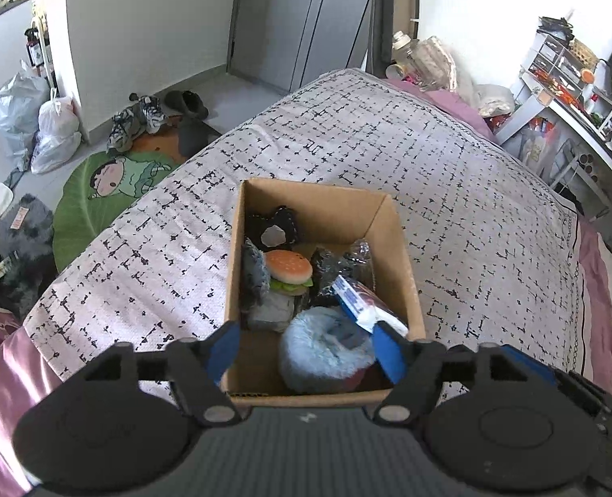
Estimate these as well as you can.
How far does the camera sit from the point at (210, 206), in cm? 36.4 cm
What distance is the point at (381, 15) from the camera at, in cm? 68.0 cm
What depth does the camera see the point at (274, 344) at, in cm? 28.2 cm
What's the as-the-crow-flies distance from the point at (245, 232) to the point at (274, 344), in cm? 12.1 cm
